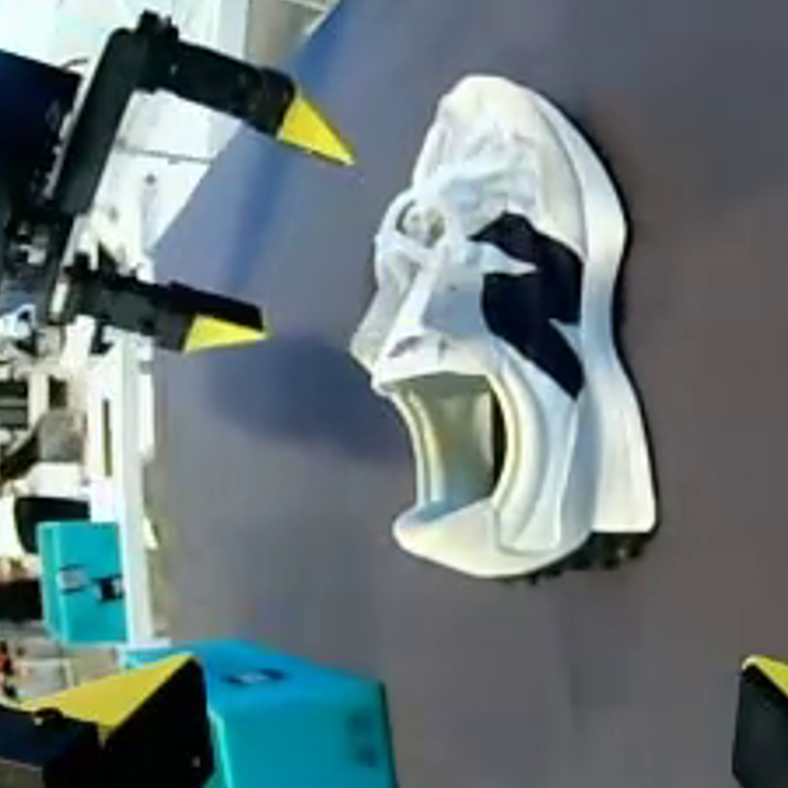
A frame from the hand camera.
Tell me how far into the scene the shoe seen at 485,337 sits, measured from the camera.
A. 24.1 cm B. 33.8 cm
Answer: B. 33.8 cm
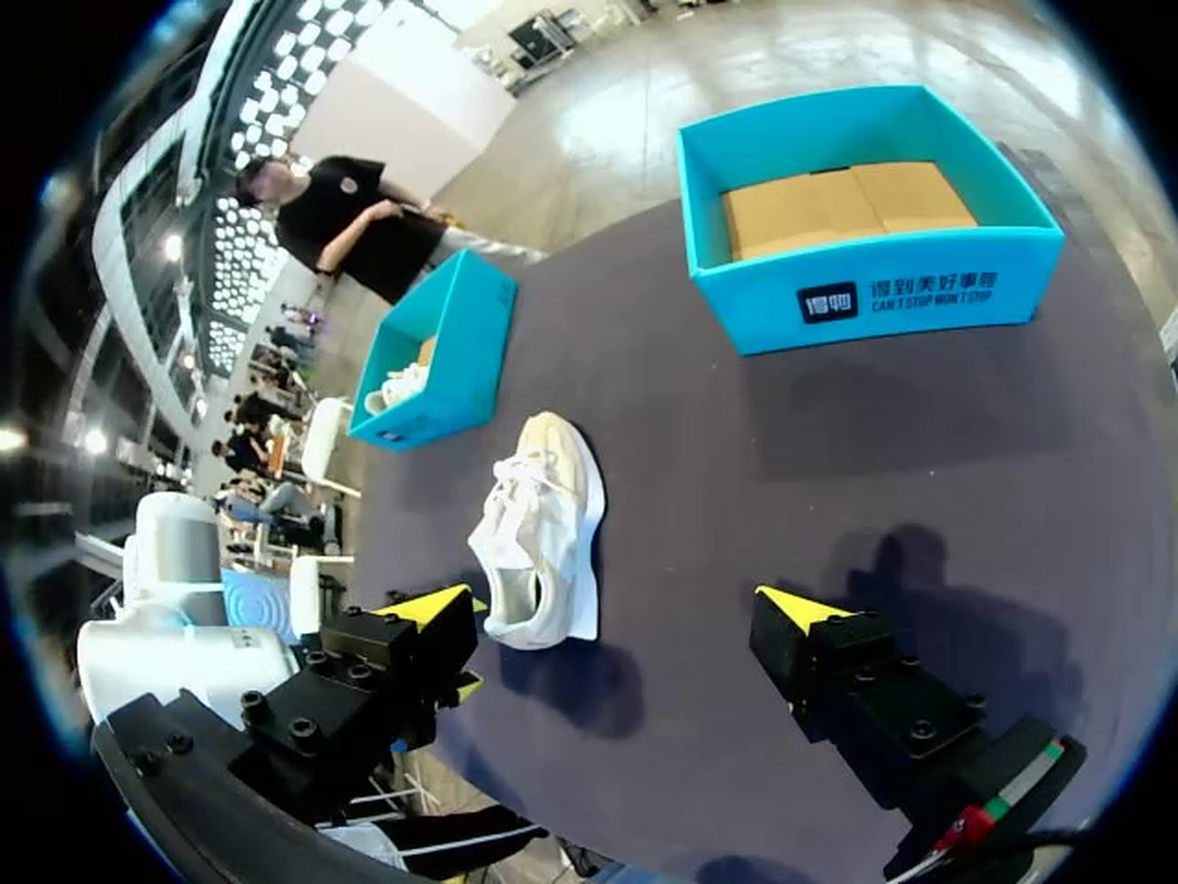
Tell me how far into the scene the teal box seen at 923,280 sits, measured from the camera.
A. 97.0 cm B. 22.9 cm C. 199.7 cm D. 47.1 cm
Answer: B. 22.9 cm
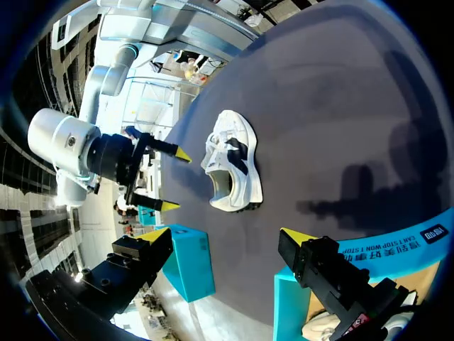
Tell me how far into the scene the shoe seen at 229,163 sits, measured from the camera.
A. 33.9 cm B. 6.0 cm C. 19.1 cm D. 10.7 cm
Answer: A. 33.9 cm
